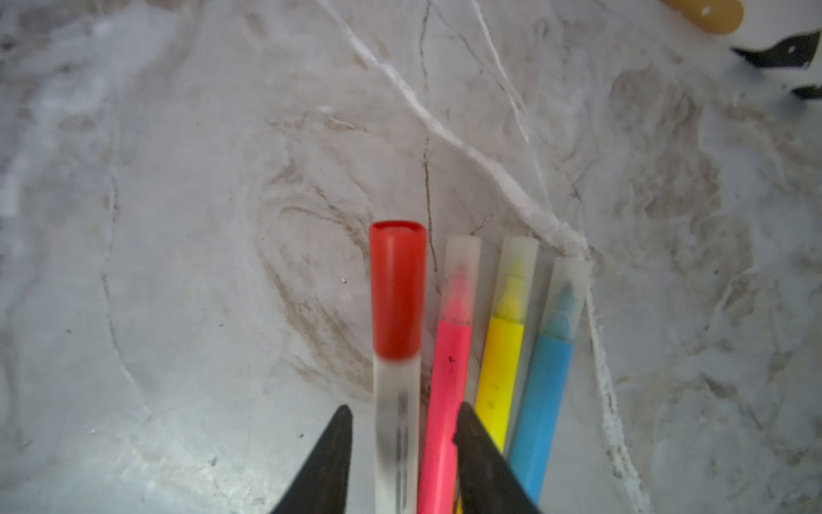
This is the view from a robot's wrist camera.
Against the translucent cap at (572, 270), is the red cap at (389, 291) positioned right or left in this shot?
left
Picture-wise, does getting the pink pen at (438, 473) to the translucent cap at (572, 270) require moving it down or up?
up
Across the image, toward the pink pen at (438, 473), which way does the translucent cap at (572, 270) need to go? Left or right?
left
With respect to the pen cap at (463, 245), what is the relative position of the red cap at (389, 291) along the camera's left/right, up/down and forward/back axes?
left by 3.2 cm, down by 1.6 cm, back by 3.6 cm
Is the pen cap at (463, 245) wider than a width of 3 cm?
no
